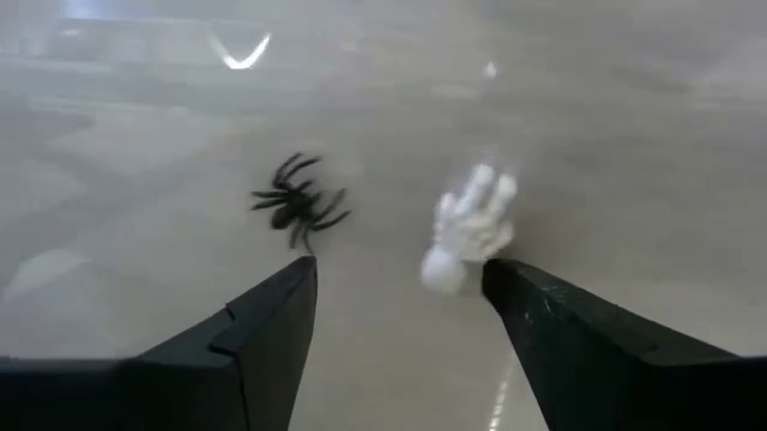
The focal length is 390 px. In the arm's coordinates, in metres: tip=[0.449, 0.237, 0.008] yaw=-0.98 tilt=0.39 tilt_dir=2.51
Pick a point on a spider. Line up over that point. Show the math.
Spider: at (296, 213)
Spot straight below the gripper: (421, 278)
Offset right in the picture ≈ -0.041 m
Offset up in the picture ≈ 0.012 m
Picture right, in the arm's axes = (cos(yaw), sin(yaw)) = (cos(-0.98), sin(-0.98)) = (0.557, -0.830)
Picture up, in the arm's axes = (-sin(yaw), cos(yaw)) = (0.830, 0.557)
Move = offset right × picture right + offset up × picture up = -0.041 × (0.557, -0.830) + 0.012 × (0.830, 0.557) = (-0.013, 0.041) m
Target = tip + move = (0.449, 0.237) + (-0.013, 0.041) = (0.436, 0.278) m
Length of the move = √((-0.013)² + 0.041²) = 0.043 m
Lined up already (within 0.02 m)? 0.043 ≥ 0.02, so no
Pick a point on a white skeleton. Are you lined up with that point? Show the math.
White skeleton: at (472, 229)
Spot straight below the gripper: (421, 278)
Offset right in the picture ≈ 0.013 m
Offset up in the picture ≈ 0.019 m
Picture right, in the arm's axes = (cos(yaw), sin(yaw)) = (cos(-0.98), sin(-0.98)) = (0.557, -0.830)
Picture up, in the arm's axes = (-sin(yaw), cos(yaw)) = (0.830, 0.557)
Move = offset right × picture right + offset up × picture up = 0.013 × (0.557, -0.830) + 0.019 × (0.830, 0.557) = (0.023, 0.000) m
Target = tip + move = (0.449, 0.237) + (0.023, 0.000) = (0.472, 0.237) m
Length of the move = √(0.023² + 0.000²) = 0.023 m
Lined up (within 0.02 m)? 0.023 ≥ 0.02, so no
